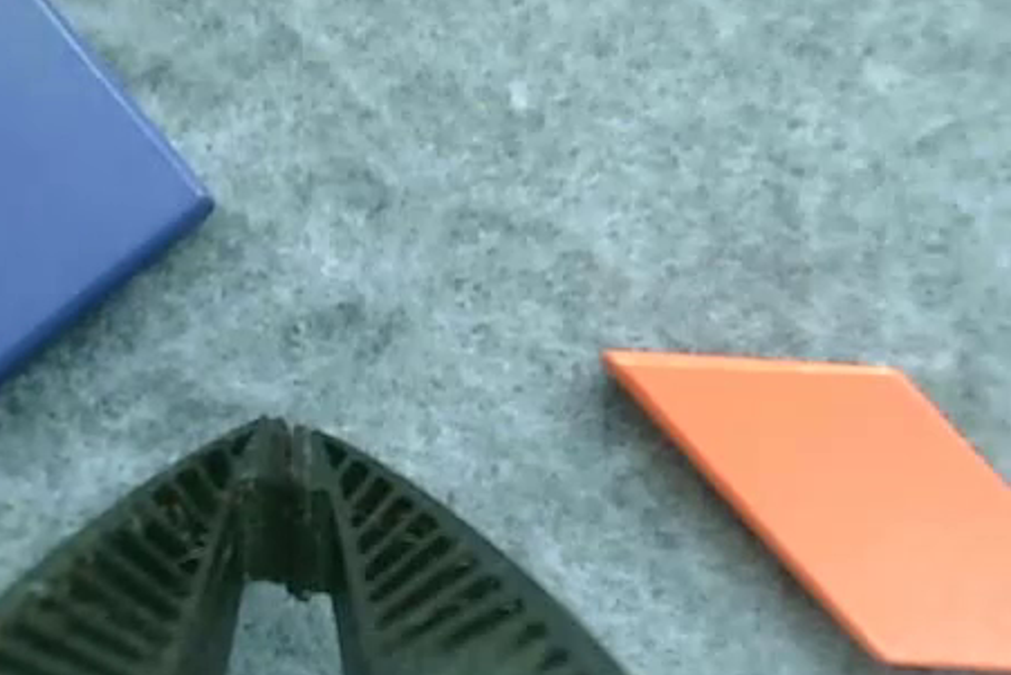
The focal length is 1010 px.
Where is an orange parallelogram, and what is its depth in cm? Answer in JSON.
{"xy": [846, 494], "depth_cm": 12.4}
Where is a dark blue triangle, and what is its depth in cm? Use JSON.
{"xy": [19, 191], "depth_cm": 12.6}
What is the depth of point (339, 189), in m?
0.136
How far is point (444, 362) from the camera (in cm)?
13.4
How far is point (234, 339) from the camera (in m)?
0.133
